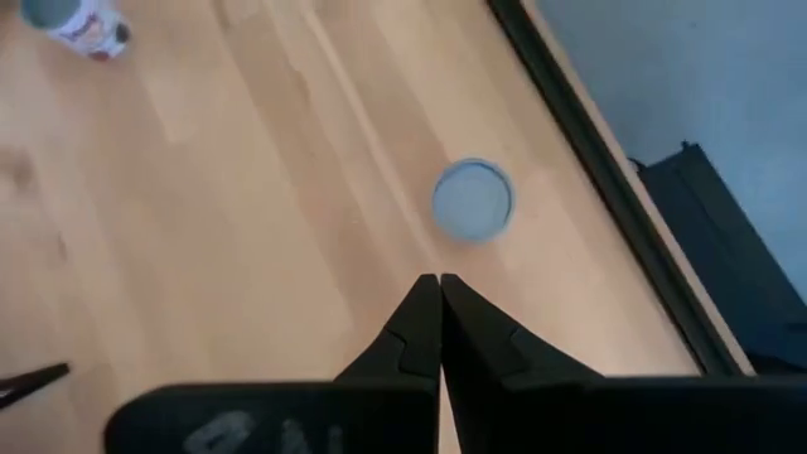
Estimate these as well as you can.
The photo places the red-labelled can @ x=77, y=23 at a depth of 37.0 cm.
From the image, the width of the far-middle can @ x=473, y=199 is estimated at 6.1 cm.
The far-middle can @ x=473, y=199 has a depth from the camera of 31.1 cm.
